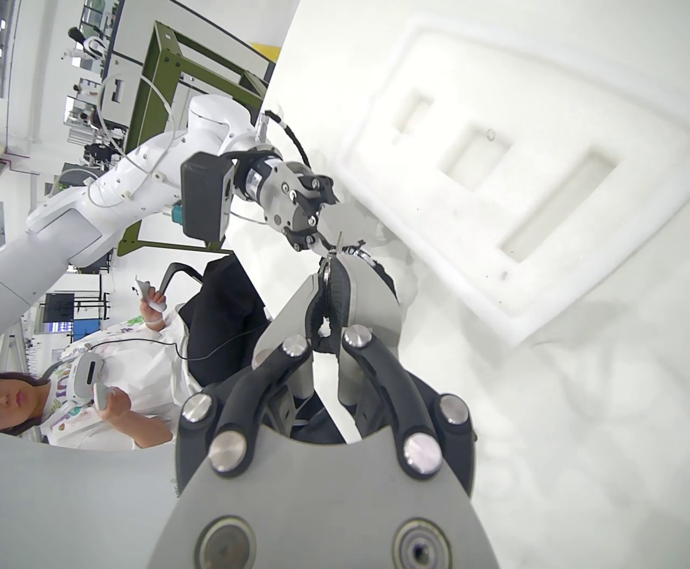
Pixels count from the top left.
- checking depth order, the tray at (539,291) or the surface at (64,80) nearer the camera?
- That's the tray at (539,291).
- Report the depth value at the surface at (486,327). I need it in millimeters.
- Around 257mm.
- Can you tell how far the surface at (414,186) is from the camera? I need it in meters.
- Somewhere near 0.274m.
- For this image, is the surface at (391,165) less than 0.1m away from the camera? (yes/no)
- No
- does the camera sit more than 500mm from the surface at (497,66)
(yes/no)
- No
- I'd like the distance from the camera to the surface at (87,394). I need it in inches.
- Around 28.6in.
